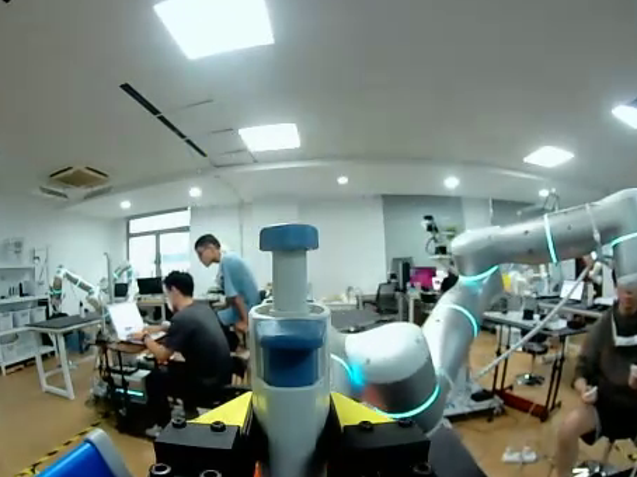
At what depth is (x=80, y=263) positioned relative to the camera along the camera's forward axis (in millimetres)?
4148

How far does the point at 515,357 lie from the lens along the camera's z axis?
3.06 metres

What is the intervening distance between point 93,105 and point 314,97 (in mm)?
1905

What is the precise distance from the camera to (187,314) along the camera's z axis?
5.206 feet

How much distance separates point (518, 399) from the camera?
5.904 ft

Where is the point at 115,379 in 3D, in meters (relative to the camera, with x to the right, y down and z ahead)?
(-1.713, 1.145, 1.881)

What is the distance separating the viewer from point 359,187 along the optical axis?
509.9 cm

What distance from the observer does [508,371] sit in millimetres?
2644

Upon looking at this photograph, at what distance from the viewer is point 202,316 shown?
1659 mm

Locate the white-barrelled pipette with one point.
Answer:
(289, 397)

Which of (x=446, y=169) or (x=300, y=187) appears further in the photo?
(x=300, y=187)

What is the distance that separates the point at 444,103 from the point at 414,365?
2.77 m

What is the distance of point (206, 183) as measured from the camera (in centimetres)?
421.0

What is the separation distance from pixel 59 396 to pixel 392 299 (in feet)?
16.34

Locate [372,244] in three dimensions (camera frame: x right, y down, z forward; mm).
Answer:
(1001, 104, 5470)

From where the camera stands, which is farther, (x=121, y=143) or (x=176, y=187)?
(x=176, y=187)

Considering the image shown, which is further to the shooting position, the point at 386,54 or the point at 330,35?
the point at 386,54

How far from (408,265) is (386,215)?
104.3 centimetres
